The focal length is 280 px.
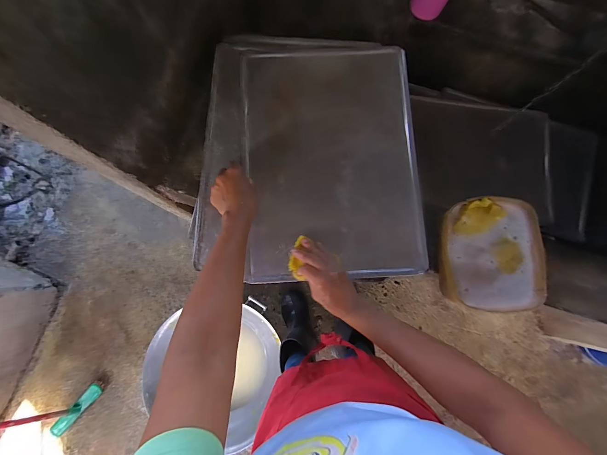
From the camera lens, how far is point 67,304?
121.5 centimetres

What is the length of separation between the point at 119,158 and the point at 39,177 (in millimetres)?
1328

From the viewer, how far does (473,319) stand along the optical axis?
3.989ft

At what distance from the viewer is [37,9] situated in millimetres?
267

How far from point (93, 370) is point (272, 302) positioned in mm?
780

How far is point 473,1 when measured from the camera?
2.088 feet

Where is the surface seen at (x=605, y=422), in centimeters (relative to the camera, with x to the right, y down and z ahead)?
(124.8, 80.8, 117.5)

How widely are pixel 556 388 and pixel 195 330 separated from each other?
1.59m

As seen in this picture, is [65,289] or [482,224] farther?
[65,289]

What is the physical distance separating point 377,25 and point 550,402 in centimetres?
156.6

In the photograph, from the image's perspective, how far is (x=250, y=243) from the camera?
52.1cm

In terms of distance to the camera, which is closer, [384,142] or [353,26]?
[384,142]

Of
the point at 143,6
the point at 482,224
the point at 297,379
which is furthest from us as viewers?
the point at 297,379

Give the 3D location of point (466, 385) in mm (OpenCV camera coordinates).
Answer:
(190, 184, 331)

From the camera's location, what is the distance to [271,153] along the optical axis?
542 millimetres

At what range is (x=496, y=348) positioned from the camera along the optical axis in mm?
1207

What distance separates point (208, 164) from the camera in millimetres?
531

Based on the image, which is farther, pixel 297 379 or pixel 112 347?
pixel 112 347

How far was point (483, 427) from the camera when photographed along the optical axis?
31.4 centimetres

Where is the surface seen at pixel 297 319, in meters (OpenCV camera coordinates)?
(-0.023, 0.384, 1.189)

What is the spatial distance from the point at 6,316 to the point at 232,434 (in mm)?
923

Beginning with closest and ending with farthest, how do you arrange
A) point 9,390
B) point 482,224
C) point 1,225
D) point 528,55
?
point 482,224 → point 528,55 → point 9,390 → point 1,225

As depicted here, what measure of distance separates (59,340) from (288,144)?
134.6 centimetres
